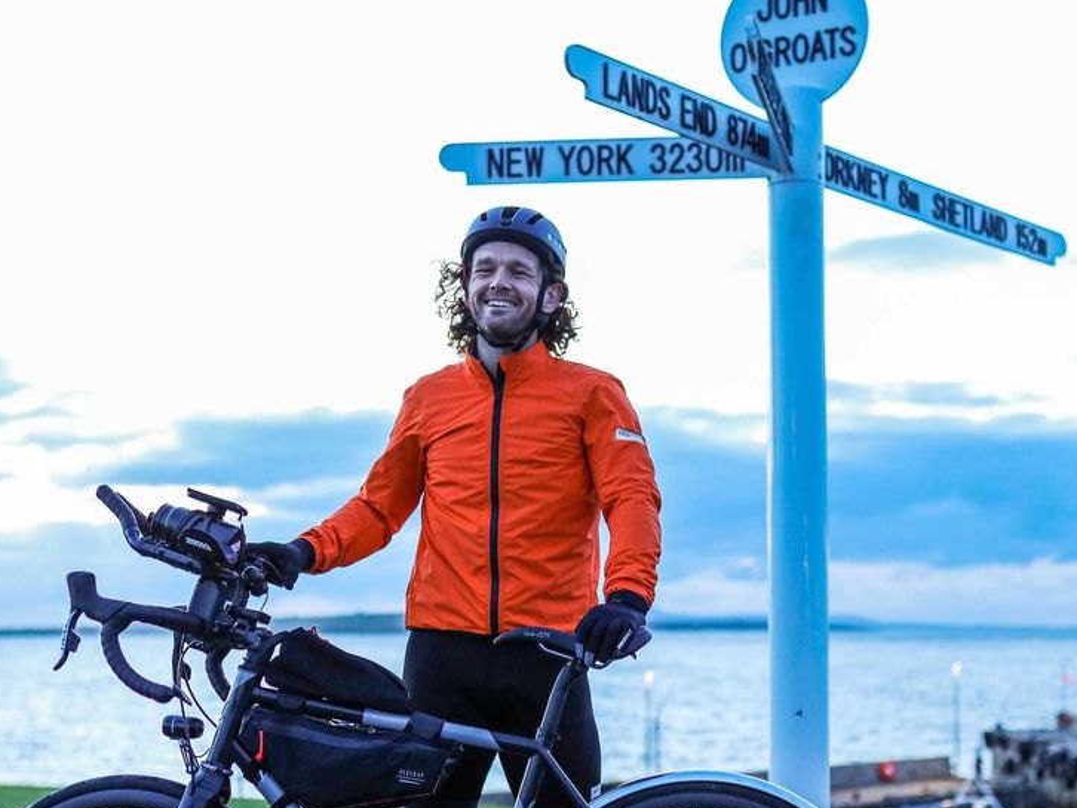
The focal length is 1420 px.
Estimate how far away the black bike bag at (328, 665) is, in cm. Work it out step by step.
Endpoints: (267, 663), (408, 697)
True size ≈ 31.2 cm
Size in the image = √((408 − 267)² + (697 − 663)²) = 145 px
Distance = focal length × true size / size in the image = 1420 × 31.2 / 145 = 305.5 cm
